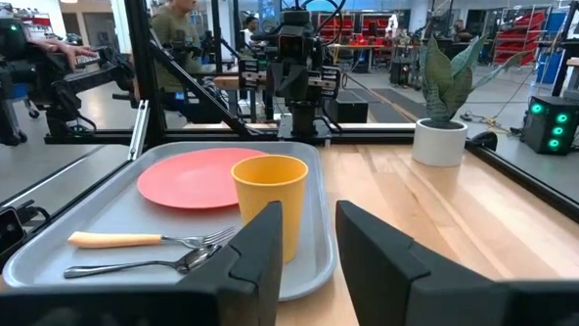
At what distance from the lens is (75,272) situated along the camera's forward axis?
33.9cm

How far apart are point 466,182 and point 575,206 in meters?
0.144

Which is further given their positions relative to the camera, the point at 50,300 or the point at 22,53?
the point at 22,53

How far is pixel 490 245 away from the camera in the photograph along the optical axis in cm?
38.7

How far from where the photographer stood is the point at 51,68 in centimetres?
72.8

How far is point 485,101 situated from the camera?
454.6 cm

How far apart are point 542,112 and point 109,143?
3827 mm

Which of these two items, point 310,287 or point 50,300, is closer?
point 50,300

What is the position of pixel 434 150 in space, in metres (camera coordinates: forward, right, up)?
(0.607, 0.276, 0.024)

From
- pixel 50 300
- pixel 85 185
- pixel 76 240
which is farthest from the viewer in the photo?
pixel 85 185

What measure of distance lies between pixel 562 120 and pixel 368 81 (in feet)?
8.918

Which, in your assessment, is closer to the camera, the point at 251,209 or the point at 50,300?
the point at 50,300

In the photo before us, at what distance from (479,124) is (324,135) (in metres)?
3.826

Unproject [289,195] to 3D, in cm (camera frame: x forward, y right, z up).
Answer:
(31.5, -0.1, -3.2)

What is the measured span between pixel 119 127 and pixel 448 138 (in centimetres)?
79.9

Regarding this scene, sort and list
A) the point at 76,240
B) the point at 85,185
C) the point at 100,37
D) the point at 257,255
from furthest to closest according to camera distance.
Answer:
the point at 100,37 > the point at 85,185 > the point at 76,240 > the point at 257,255

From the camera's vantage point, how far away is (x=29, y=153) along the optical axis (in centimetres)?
293.3

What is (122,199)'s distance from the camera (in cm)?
50.7

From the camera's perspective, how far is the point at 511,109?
4291 millimetres

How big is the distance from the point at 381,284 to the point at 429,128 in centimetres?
59.1

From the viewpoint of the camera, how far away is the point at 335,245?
357 millimetres

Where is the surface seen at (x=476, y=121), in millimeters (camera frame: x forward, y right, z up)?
(3883, 2279, 500)

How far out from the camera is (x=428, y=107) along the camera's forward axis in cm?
61.7
